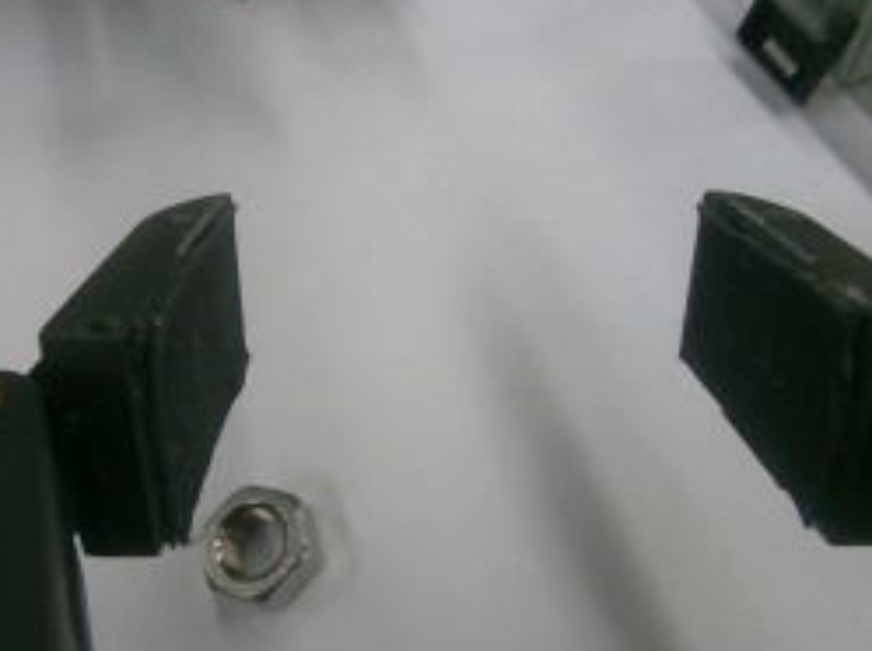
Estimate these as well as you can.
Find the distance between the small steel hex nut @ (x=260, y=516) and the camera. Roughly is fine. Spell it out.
One hundred fifty-five millimetres
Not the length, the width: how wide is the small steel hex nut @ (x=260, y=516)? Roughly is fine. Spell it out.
Twenty-three millimetres
